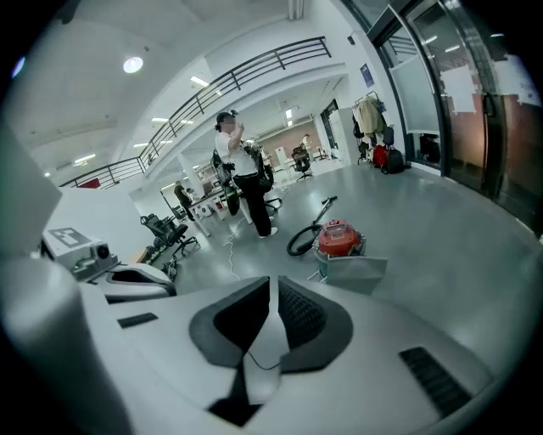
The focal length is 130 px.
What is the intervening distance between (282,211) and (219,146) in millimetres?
1415

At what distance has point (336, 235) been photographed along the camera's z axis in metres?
0.663

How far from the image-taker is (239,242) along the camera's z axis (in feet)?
6.193

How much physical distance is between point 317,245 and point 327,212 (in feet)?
3.408

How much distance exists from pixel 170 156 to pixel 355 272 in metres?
5.403

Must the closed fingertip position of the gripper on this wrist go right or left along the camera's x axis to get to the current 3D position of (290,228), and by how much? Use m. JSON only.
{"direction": "right", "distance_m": 0.252}

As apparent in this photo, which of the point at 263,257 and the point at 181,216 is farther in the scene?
the point at 181,216

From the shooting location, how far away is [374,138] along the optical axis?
6.946 feet

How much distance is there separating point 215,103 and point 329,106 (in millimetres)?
4993

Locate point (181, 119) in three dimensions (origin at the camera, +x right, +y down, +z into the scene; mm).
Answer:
(-2959, -3070, 3099)

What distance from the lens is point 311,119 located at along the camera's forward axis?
592.6cm

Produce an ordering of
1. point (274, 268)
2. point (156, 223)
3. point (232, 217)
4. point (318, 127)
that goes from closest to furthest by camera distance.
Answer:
point (274, 268) → point (232, 217) → point (156, 223) → point (318, 127)

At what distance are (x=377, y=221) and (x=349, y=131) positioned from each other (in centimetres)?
313.7

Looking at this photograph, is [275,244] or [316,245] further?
[275,244]

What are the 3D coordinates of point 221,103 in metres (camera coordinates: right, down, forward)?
(-1.316, -2.892, 2.626)

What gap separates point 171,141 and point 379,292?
5958mm

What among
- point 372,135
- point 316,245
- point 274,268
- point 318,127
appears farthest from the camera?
point 318,127

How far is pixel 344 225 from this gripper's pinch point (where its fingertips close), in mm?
686

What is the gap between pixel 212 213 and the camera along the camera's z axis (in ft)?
13.694

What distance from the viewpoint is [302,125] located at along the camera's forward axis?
613.5 cm

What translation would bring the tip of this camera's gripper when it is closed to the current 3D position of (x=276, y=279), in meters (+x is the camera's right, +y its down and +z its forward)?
(0.042, 0.532, 0.973)

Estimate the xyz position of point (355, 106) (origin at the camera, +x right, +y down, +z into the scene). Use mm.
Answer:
(1864, -2387, 2062)

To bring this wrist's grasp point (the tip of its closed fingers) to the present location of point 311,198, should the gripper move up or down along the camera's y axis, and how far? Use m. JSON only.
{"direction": "up", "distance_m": 0.330}

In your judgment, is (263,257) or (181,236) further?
(181,236)

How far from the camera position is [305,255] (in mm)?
1199

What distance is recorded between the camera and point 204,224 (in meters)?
3.502

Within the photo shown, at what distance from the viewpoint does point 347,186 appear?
2.093 metres
